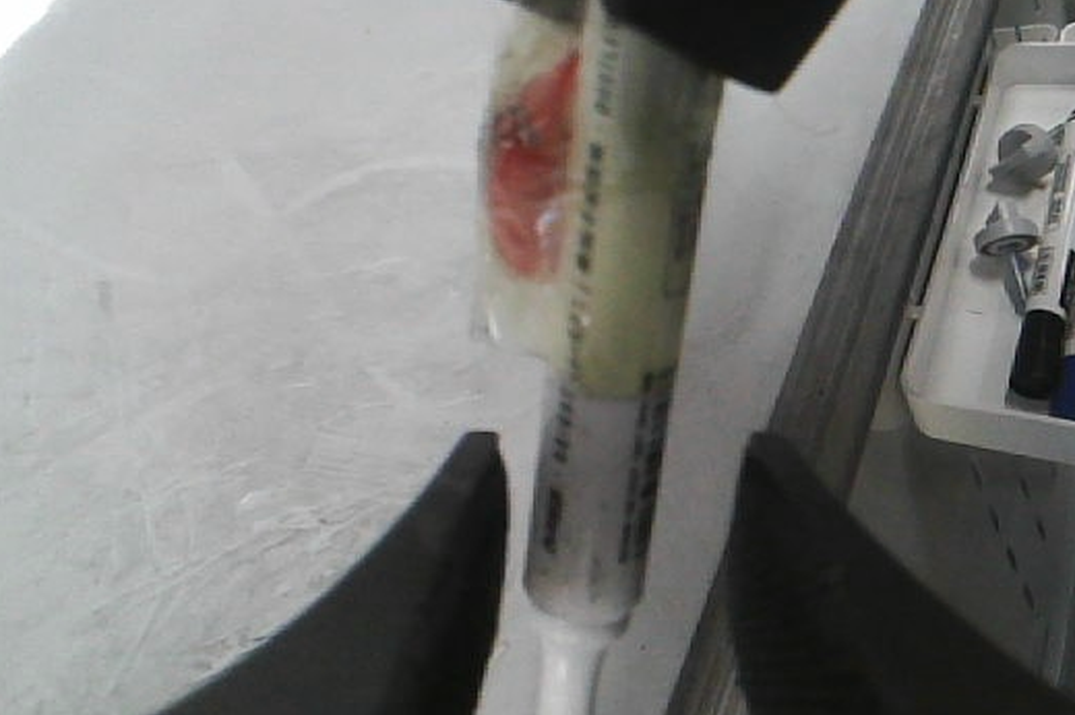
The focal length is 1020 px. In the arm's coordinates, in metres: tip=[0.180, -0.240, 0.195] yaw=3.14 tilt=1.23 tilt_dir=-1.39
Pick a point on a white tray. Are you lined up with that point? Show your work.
White tray: pixel (1011, 424)
Going straight down, the gripper lands at: (615, 504)
Offset right in the image ≈ 0.045 m
Offset up in the image ≈ 0.156 m
Image right, in the arm's axes = (cos(yaw), sin(yaw)) = (cos(3.14), sin(3.14)) = (-1.000, 0.002)
Image up, in the arm's axes = (-sin(yaw), cos(yaw)) = (-0.002, -1.000)
Move = offset right × image right + offset up × image up = 0.045 × (-1.000, 0.002) + 0.156 × (-0.002, -1.000) = (-0.045, -0.156) m
Target = tip + move = (0.180, -0.240) + (-0.045, -0.156) = (0.135, -0.396) m
Distance to move = √((-0.045)² + (-0.156)²) = 0.162 m
Lined up (within 0.02 m)? 0.162 ≥ 0.02, so no
